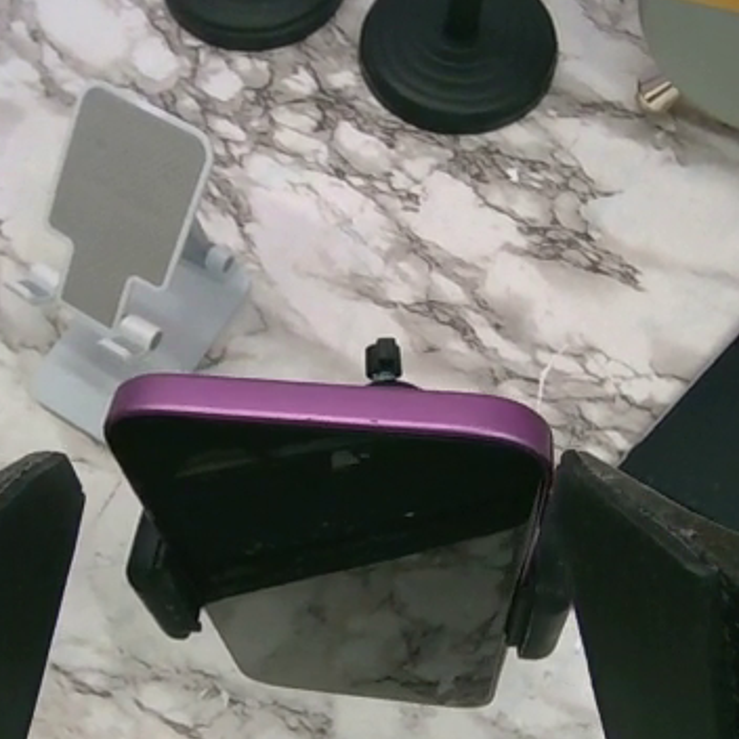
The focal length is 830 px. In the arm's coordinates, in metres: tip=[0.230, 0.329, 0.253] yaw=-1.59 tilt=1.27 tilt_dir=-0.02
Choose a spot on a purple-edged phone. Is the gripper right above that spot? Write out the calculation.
Purple-edged phone: at (347, 528)
Spot straight below the gripper: (310, 475)
Gap right in the image ≈ 0.006 m
Gap up in the image ≈ -0.009 m
Image right, in the arm's axes = (cos(yaw), sin(yaw)) = (cos(-1.59), sin(-1.59)) = (-0.019, -1.000)
Image up, in the arm's axes = (-sin(yaw), cos(yaw)) = (1.000, -0.019)
Move = gap right × image right + gap up × image up = 0.006 × (-0.019, -1.000) + (-0.009) × (1.000, -0.019) = (-0.009, -0.006) m
Goal = tip + move = (0.230, 0.329) + (-0.009, -0.006) = (0.221, 0.323) m
Distance to move = √((-0.009)² + (-0.006)²) = 0.011 m
Lined up (within 0.02 m)? 0.011 < 0.02, so yes
